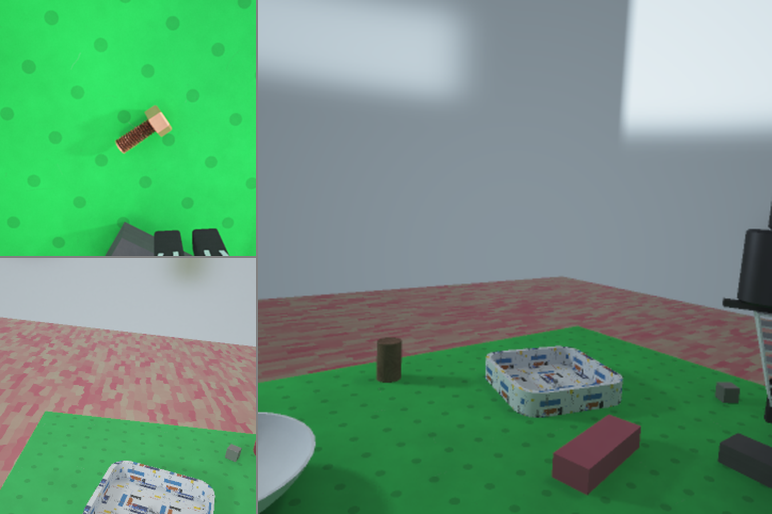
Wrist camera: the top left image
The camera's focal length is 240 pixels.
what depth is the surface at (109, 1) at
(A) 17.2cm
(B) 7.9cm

(A) 17.2cm

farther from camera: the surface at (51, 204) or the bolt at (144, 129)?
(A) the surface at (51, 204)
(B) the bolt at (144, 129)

(A) the surface at (51, 204)

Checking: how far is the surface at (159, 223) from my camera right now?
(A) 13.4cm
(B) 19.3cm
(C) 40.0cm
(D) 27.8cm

(B) 19.3cm

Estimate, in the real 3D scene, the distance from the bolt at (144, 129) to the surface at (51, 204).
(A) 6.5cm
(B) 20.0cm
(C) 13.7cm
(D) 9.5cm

(D) 9.5cm

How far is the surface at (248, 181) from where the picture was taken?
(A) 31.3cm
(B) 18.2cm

(B) 18.2cm

